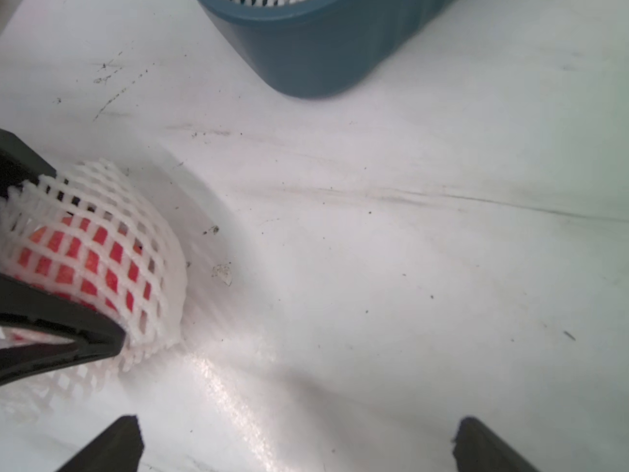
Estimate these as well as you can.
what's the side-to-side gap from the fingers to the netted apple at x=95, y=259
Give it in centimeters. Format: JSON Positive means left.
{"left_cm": 8.0}
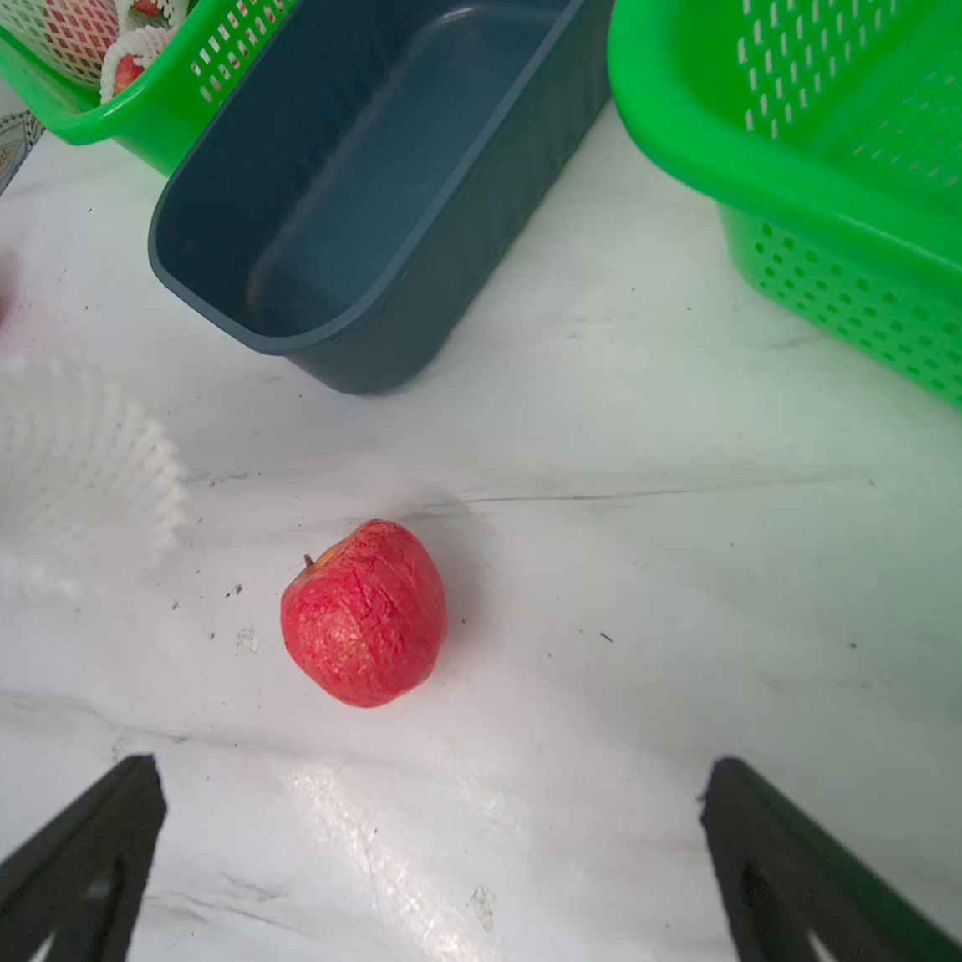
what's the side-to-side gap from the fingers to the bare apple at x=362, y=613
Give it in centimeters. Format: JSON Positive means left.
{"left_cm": 2.3}
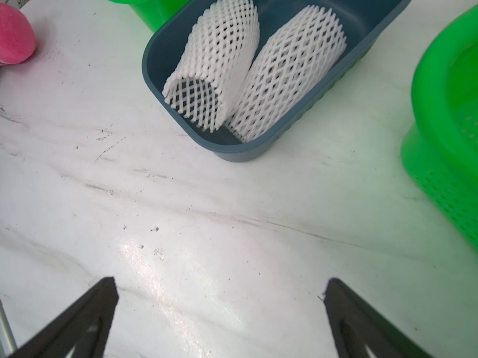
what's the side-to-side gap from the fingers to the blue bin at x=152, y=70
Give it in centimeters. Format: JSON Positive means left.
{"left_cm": 7.3}
